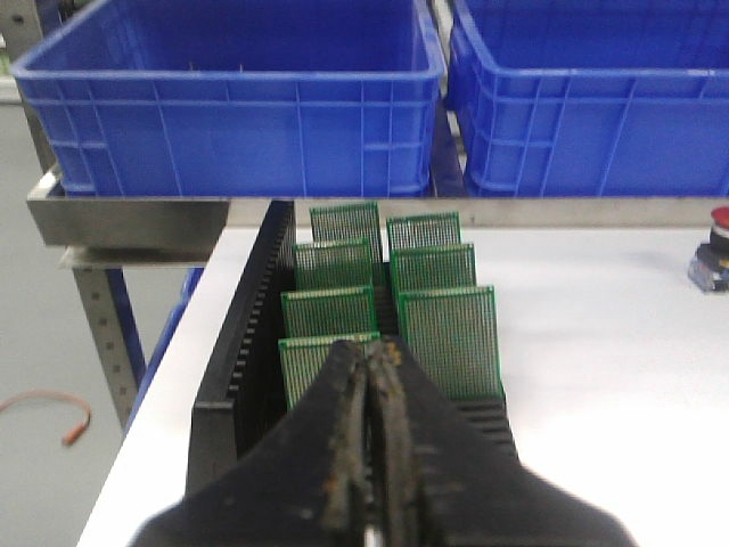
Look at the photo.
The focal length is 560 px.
Tell which is farther away: the black rack seen at (232,377) or the point at (37,299). Answer: the point at (37,299)
Could you estimate how far the point at (506,83) is from the camera? Answer: approx. 21.5 inches
camera to the point at (566,382) distance pls Answer: approx. 16.8 inches
Are the camera and the point at (607,169) separated by more than 10 inches? (yes/no) Answer: yes
